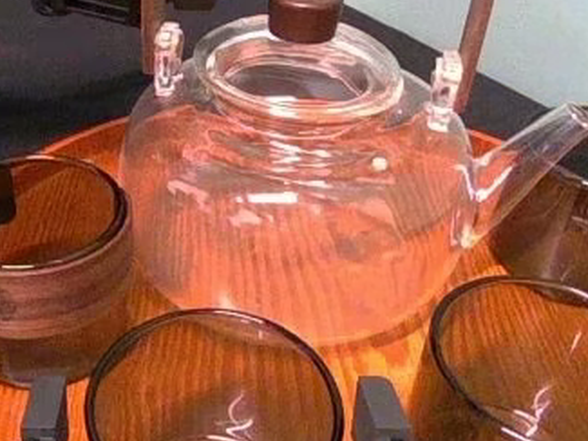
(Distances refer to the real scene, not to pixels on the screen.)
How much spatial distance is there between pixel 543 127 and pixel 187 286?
147mm

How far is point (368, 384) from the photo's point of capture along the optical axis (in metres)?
0.179

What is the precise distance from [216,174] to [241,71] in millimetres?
41

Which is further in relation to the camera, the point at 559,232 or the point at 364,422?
the point at 559,232

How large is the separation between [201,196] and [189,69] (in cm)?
5.6

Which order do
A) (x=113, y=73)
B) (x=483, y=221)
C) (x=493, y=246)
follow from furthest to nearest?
(x=113, y=73), (x=493, y=246), (x=483, y=221)

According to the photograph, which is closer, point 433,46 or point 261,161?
point 261,161

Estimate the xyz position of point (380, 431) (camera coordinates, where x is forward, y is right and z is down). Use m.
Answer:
(0.168, 0.019, 0.047)

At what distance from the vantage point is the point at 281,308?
10.30 inches

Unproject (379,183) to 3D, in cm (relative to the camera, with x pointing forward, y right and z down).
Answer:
(25.5, 2.9, -1.3)

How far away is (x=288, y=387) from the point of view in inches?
7.82

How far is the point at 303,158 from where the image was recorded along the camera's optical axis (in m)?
0.249

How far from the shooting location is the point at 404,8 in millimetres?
576

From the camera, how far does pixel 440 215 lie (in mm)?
275

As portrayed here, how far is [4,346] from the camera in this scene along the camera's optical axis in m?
0.235

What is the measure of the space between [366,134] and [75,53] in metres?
0.320

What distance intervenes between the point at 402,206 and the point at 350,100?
1.66 inches

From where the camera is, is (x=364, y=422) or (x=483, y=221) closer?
(x=364, y=422)

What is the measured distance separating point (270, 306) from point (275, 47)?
3.75 inches

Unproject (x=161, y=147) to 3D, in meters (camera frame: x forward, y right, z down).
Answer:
(0.266, -0.050, -0.028)

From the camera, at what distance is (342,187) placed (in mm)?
250

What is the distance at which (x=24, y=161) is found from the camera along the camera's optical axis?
269mm

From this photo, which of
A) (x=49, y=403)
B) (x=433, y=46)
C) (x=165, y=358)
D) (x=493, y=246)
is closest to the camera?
(x=49, y=403)
